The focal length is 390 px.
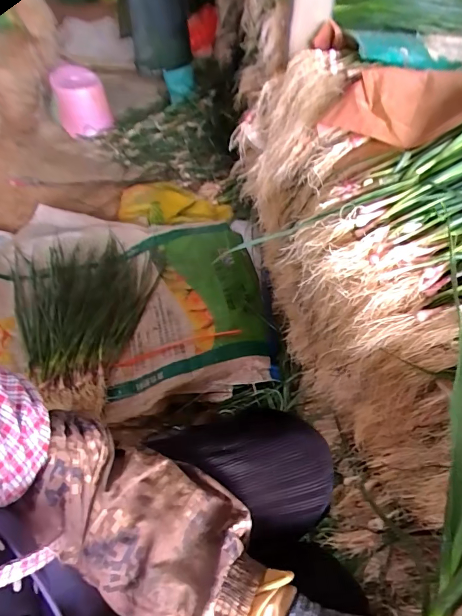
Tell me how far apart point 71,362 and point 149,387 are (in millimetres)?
192

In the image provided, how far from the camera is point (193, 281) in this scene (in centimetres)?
105.7

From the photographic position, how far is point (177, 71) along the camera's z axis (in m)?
1.65

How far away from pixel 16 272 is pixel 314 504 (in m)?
1.02

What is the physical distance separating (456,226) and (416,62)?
1.276ft

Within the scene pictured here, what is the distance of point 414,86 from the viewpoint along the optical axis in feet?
2.03

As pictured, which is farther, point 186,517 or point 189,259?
point 189,259

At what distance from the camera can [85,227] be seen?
120.0 centimetres

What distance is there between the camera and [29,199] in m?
1.34

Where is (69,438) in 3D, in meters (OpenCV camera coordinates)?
(-0.135, 0.109, 0.328)

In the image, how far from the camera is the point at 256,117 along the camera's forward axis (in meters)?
0.84

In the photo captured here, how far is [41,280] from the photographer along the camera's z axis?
3.538ft

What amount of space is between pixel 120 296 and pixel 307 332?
478 millimetres

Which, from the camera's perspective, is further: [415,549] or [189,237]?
[189,237]

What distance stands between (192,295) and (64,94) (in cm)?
108.0

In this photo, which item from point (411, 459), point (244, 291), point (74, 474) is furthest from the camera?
point (244, 291)

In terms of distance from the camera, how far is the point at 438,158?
21.19 inches

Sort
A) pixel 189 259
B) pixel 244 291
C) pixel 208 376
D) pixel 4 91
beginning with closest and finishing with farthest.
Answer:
pixel 208 376 < pixel 244 291 < pixel 189 259 < pixel 4 91

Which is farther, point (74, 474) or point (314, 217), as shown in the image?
point (314, 217)

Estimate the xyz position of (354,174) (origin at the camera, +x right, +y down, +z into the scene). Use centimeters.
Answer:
(19.2, -20.8, 61.0)

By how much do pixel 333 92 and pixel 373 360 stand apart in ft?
1.54

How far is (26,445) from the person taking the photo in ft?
0.92

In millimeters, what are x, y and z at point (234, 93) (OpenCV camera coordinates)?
(10, -635, 1160)
